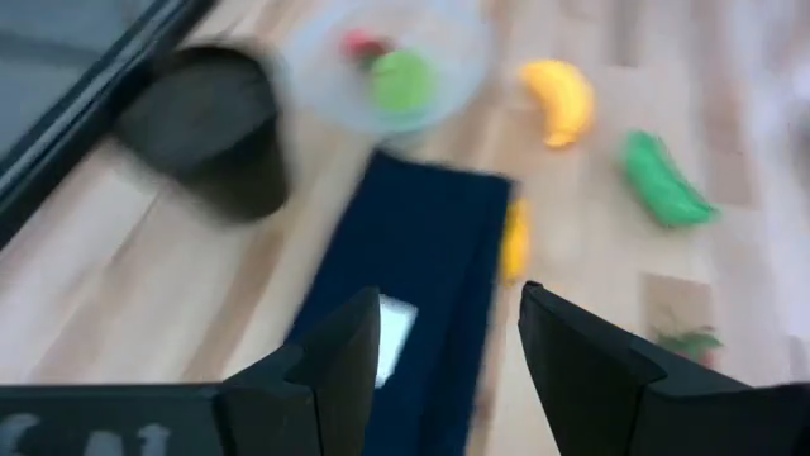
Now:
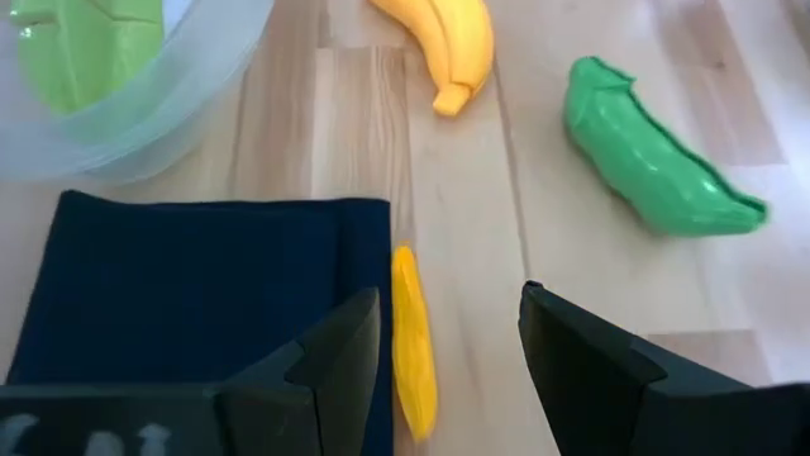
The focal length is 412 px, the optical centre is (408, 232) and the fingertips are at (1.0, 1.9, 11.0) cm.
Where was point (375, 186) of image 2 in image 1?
[509, 175]
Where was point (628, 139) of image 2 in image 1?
[645, 169]
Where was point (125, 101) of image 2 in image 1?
[410, 111]
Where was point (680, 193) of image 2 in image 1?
[668, 198]
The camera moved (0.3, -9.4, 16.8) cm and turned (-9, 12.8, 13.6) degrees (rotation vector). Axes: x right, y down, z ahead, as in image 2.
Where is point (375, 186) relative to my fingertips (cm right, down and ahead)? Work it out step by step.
Match in image 1: (509, 175)
Lens distortion: small
Corrected for the turn = (509, 175) rotated by (9, -12.8, -13.6) degrees = (394, 98)
Disparity in y = 98 − 186 = -88 px
Pixels from centre = 98 − 232 = -134 px
Depth = (focal length × move down − pixels from centre × move ahead) ÷ disparity = (412 × (-9.4) − (-134) × 16.8) ÷ (-88) = (-3872.8 − (-2251.2)) ÷ (-88) = -1621.6 ÷ (-88) = 18.4 cm
Right of the camera = (x − centre x) × depth ÷ focal length = (375 − 408) × 18.4 ÷ 412 = -1.5 cm
Down from the camera = (y − centre y) × depth ÷ focal length = (186 − 232) × 18.4 ÷ 412 = -2.1 cm
Offset = (right, down, depth) − fingertips = (-1.5, -2.1, 18.4) − (1.0, 1.9, 11.0) = (-2.5, -4.0, 7.4) cm
Between the fingers? no
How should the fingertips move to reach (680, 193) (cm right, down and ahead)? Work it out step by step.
Match in image 1: (668, 198)
Lens distortion: small
Corrected for the turn = (668, 198) rotated by (9, -12.8, -13.6) degrees = (540, 92)
Disparity in x = 540 − 680 = -140 px
Pixels from centre = 540 − 408 = 132 px
Depth = (focal length × move right − pixels from centre × move ahead) ÷ disparity = (412 × 0.3 − 132 × 16.8) ÷ (-140) = (123.6 − 2217.6) ÷ (-140) = -2094 ÷ (-140) = 15.0 cm
Right of the camera = (x − centre x) × depth ÷ focal length = (680 − 408) × 15.0 ÷ 412 = 9.9 cm
Down from the camera = (y − centre y) × depth ÷ focal length = (193 − 232) × 15.0 ÷ 412 = -1.4 cm
Offset = (right, down, depth) − fingertips = (9.9, -1.4, 15.0) − (1.0, 1.9, 11.0) = (8.9, -3.3, 4.0) cm
Between the fingers? no
